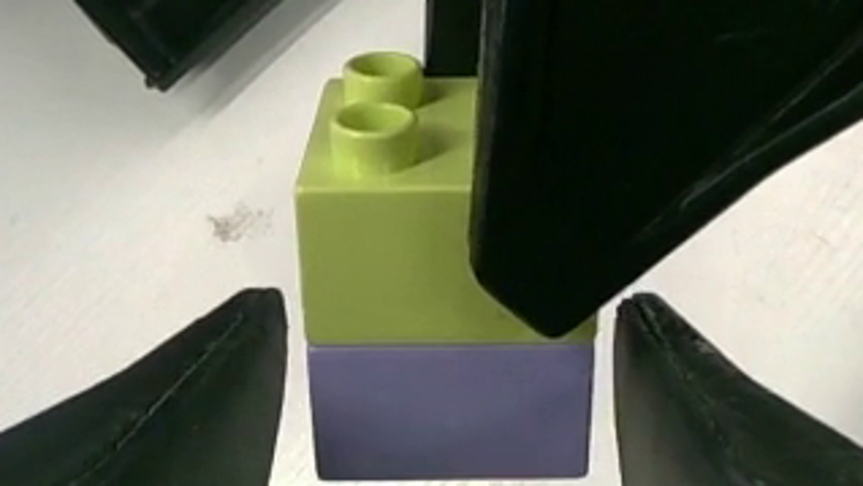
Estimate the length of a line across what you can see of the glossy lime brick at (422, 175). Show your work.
Physical size ≈ 3.1 cm
Edge pixels: (422, 77), (422, 343)
Size in pixels = 343 − 77 = 266 px
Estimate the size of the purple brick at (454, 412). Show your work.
Physical size ≈ 3.2 cm
Edge pixels: (313, 412), (590, 412)
Size in pixels = 590 − 313 = 277 px
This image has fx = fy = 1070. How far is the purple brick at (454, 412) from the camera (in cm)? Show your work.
Distance = focal length × physical size ÷ size in pixels = 1070 × 3.2 ÷ 277 = 12.4 cm
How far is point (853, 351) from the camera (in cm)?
32.3
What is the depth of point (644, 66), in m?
0.09
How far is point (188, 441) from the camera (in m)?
0.10
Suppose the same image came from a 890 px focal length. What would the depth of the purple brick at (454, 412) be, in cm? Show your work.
Distance = focal length × physical size ÷ size in pixels = 890 × 3.2 ÷ 277 = 10.3 cm
